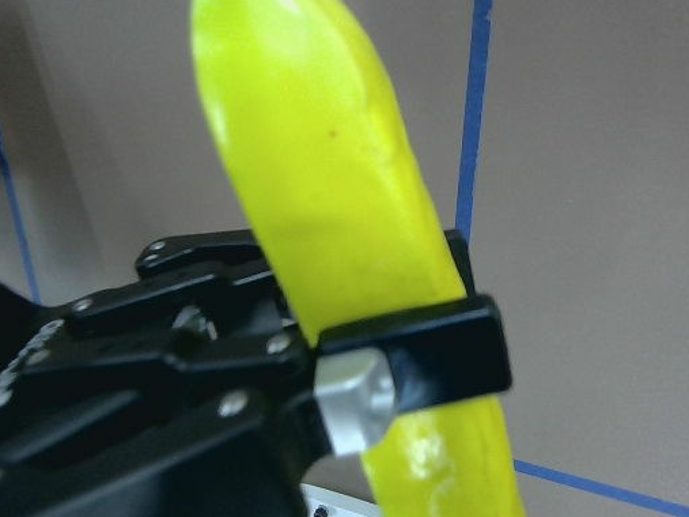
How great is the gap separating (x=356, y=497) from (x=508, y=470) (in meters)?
0.43

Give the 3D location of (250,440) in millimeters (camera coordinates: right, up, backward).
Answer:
(-14, -27, -92)

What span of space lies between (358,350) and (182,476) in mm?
35

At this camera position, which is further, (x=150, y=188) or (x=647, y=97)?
(x=150, y=188)

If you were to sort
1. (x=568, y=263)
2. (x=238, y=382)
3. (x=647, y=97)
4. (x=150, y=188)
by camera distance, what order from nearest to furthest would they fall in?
(x=238, y=382) → (x=647, y=97) → (x=568, y=263) → (x=150, y=188)

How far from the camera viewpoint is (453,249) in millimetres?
145

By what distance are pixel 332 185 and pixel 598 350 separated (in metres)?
0.33

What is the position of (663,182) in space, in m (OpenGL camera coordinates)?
(0.176, 0.042, -0.345)

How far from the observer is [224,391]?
11.2 cm

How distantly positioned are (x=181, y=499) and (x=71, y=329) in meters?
0.07

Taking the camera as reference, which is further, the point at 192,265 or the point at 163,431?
the point at 192,265

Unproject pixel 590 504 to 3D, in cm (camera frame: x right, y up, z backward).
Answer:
(17.5, -17.5, -44.4)

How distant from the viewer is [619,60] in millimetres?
331

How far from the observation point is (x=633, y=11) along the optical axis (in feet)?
1.05

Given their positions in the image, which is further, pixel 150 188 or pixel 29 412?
pixel 150 188

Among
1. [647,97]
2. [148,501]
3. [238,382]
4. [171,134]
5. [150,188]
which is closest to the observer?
[148,501]

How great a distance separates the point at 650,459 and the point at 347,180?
386mm

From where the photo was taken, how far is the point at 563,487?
45.0 cm

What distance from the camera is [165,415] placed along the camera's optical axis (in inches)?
4.52

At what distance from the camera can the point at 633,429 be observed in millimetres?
409

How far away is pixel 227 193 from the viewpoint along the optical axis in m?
0.48

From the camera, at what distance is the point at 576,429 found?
1.400 feet
